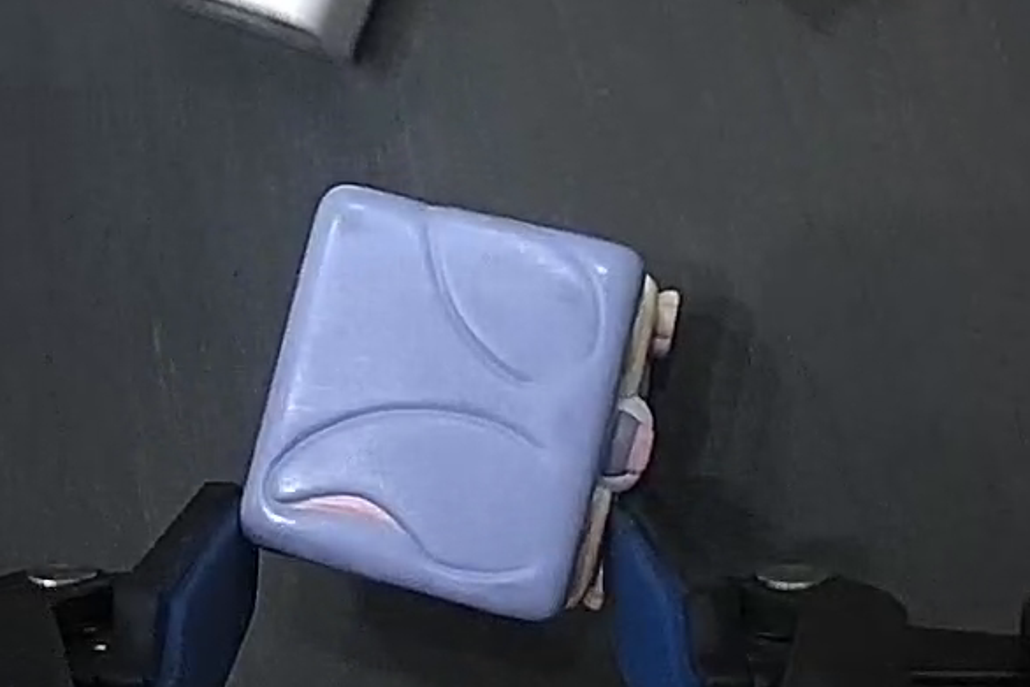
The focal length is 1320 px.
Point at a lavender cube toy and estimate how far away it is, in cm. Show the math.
Pixel: (452, 399)
Opposite edges: (412, 591), (509, 218)
Span in pixels = √((509 - 412)² + (591 - 218)²) = 385 px
Actual span ≈ 3.9 cm
Depth = focal length × actual span / span in pixels = 1320 × 3.9 / 385 = 13.4 cm
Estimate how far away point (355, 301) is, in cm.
13.4
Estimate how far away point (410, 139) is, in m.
0.197
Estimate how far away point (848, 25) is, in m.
0.183
